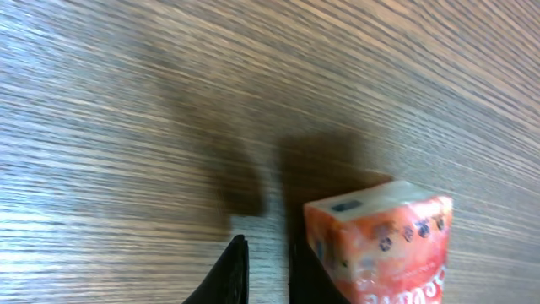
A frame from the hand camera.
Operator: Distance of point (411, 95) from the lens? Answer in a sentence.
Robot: From the viewpoint of this photo, point (411, 95) is 0.119 meters away.
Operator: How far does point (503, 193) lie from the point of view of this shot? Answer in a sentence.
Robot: Point (503, 193) has a depth from the camera of 0.166 meters.
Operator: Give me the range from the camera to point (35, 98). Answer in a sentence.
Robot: The range from the camera to point (35, 98) is 0.072 meters.
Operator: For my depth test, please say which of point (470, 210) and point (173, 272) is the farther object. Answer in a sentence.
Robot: Of the two, point (470, 210) and point (173, 272), the farther is point (470, 210).
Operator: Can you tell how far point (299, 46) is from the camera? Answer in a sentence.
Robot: From where the picture was taken, point (299, 46) is about 0.095 meters away.
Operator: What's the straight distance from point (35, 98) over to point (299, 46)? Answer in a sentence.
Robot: A string stretched from point (35, 98) to point (299, 46) would measure 0.079 meters.
